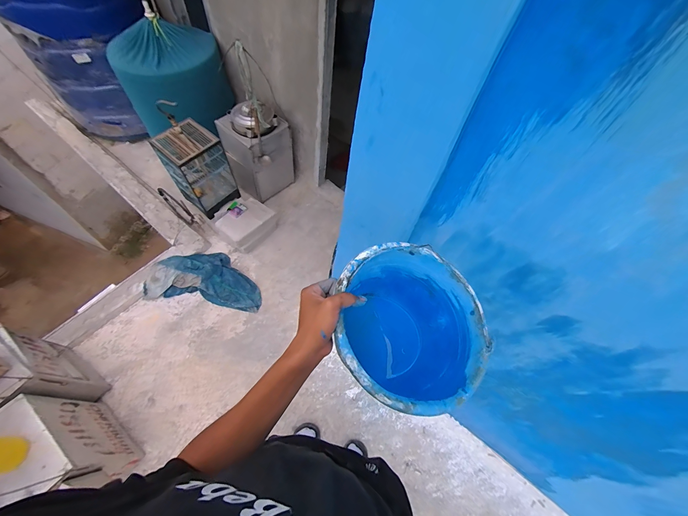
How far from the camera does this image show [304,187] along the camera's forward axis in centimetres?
204.3

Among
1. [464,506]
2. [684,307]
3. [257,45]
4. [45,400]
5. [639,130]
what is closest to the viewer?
[639,130]

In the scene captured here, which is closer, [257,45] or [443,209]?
[443,209]

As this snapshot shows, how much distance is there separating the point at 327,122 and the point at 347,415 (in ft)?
5.073

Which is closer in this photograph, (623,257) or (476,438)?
(623,257)

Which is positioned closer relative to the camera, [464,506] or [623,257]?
[623,257]

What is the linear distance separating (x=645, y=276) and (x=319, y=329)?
0.500 meters

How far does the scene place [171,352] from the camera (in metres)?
1.474

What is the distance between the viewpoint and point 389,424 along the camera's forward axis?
139.8 centimetres

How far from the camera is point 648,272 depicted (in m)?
0.447

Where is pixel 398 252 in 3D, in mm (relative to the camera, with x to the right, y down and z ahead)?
(90, -9, 489)

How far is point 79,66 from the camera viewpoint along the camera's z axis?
1.689 meters

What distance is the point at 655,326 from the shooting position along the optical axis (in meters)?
0.492

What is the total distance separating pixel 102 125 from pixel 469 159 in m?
2.511

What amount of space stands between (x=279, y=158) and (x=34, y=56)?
1585 millimetres

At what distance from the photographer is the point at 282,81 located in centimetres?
166.8

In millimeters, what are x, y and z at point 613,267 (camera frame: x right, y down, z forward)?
(430, 15, 474)

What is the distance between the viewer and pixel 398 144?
54.1 centimetres

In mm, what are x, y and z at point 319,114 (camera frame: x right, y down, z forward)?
(-131, -780, 1614)

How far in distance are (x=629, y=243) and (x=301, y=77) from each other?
1.610 metres

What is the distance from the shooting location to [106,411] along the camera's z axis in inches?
51.09

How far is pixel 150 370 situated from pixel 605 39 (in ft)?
5.964

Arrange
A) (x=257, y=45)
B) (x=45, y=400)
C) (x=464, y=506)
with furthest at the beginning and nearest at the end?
1. (x=257, y=45)
2. (x=464, y=506)
3. (x=45, y=400)
